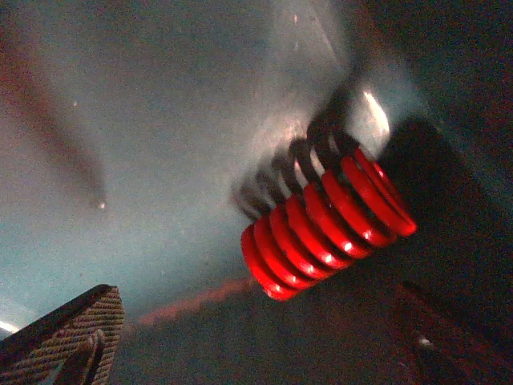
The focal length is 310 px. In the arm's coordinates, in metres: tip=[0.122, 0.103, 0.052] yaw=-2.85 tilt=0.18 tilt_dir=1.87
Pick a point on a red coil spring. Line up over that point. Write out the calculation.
Red coil spring: pixel (313, 237)
Where the gripper would land: (257, 279)
Offset right in the picture ≈ 0.017 m
Offset up in the picture ≈ 0.018 m
Picture right, in the arm's axes = (cos(yaw), sin(yaw)) = (cos(-2.85), sin(-2.85)) = (-0.958, -0.287)
Picture up, in the arm's axes = (-sin(yaw), cos(yaw)) = (0.287, -0.958)
Move = offset right * picture right + offset up * picture up = 0.017 * (-0.958, -0.287) + 0.018 * (0.287, -0.958) = (-0.011, -0.022) m
New position = tip + move = (0.122, 0.103) + (-0.011, -0.022) = (0.111, 0.081) m
Distance to move = sqrt((-0.011)^2 + (-0.022)^2) = 0.025 m
Already lined up (within 0.02 m)? 0.025 >= 0.02, so no
